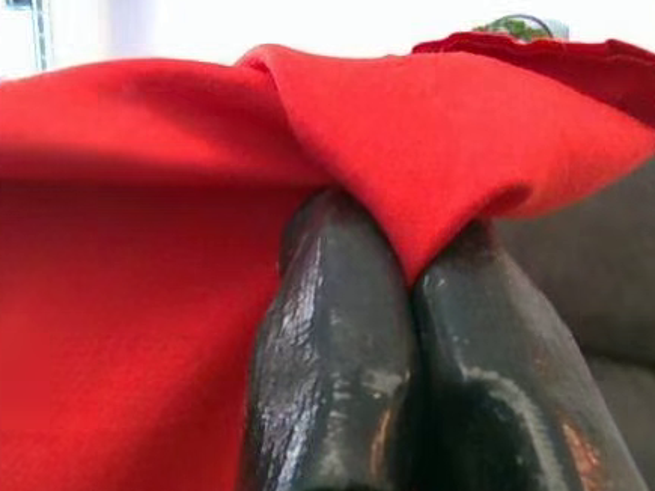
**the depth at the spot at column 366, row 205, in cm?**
6.9 cm

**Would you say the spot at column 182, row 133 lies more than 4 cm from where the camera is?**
yes

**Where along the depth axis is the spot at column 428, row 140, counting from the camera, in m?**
0.072 m

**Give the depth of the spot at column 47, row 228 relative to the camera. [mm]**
102 mm

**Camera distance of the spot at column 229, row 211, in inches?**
3.7 in

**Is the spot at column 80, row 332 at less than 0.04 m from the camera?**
no

